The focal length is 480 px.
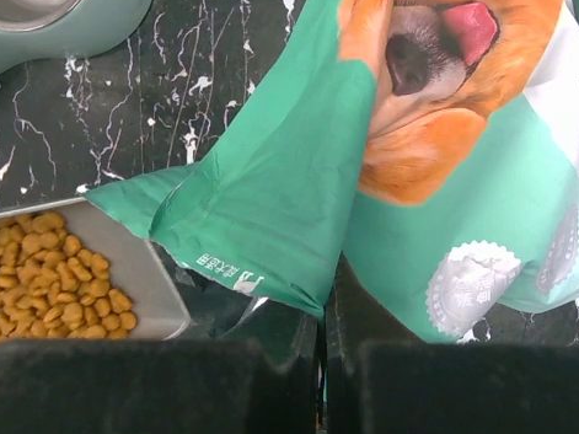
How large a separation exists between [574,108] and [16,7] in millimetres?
406

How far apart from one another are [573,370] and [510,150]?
5.06 inches

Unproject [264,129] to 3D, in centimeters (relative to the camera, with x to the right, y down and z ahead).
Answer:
(-0.6, -2.3, 12.8)

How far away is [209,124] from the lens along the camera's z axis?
1.316 ft

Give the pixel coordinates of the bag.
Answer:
(488, 140)

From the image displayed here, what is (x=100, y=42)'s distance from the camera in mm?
393

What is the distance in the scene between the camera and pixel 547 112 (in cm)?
14.3

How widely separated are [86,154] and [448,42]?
0.364 m

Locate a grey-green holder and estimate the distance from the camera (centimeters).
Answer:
(118,0), 36.8 centimeters

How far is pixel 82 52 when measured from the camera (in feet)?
1.321

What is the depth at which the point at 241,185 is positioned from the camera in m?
0.118

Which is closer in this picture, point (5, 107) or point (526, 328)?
point (526, 328)

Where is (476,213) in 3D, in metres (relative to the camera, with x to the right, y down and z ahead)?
(0.060, -0.001, 0.150)

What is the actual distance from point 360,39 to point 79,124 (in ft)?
1.178

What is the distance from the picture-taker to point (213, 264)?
110 millimetres

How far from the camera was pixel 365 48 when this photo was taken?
0.409 ft

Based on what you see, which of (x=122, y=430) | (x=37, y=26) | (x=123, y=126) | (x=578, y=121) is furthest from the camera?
(x=123, y=126)

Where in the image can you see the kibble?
[22, 276]

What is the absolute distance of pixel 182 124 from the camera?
0.406 meters

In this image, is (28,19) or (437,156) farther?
(28,19)
